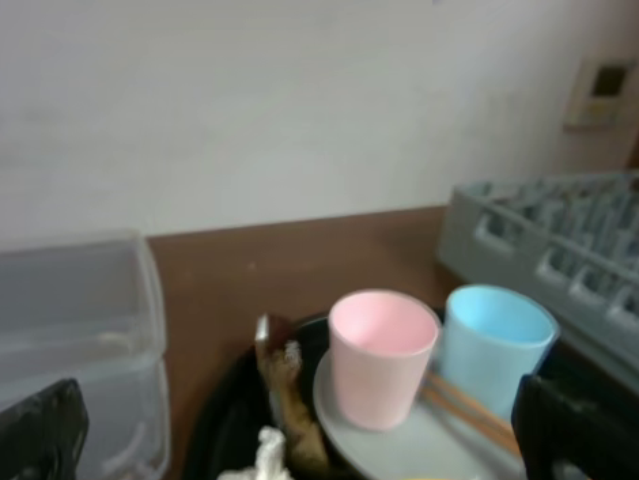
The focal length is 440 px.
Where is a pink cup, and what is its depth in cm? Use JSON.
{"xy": [385, 324], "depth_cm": 34.7}
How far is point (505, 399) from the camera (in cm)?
32.8
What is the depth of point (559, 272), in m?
0.450
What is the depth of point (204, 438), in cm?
30.9
